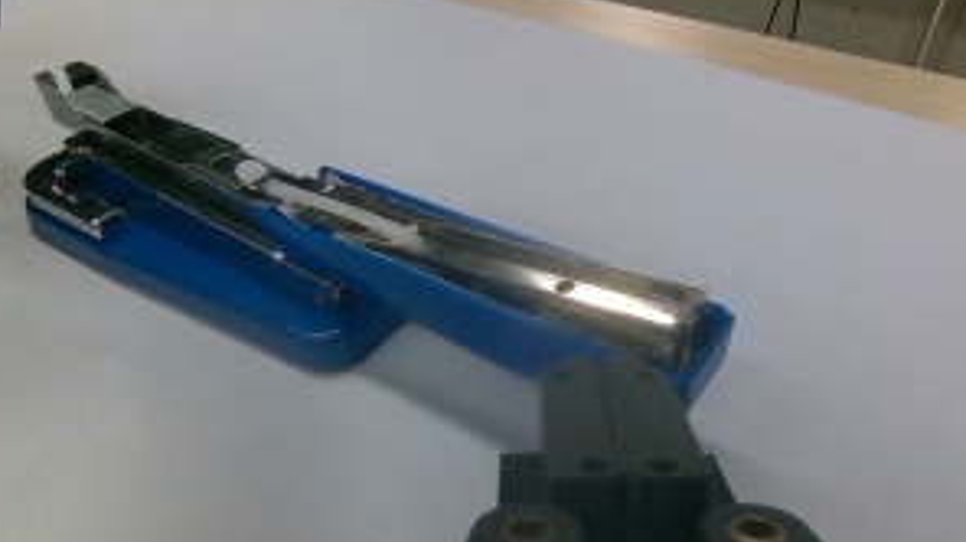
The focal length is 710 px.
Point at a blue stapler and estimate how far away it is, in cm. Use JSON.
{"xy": [308, 262], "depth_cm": 17.3}
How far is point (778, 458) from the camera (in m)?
0.157
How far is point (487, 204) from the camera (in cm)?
22.9
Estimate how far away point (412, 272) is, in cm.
15.2
